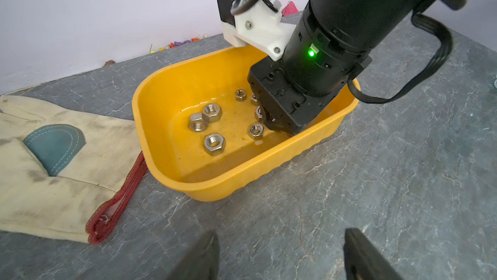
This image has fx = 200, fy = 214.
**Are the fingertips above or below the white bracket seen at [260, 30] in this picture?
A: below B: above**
A

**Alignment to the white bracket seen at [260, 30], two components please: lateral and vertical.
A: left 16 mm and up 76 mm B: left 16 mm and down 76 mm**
A

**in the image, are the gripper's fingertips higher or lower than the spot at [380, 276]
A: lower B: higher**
B

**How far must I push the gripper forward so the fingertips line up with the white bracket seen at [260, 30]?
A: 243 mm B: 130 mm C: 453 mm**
B

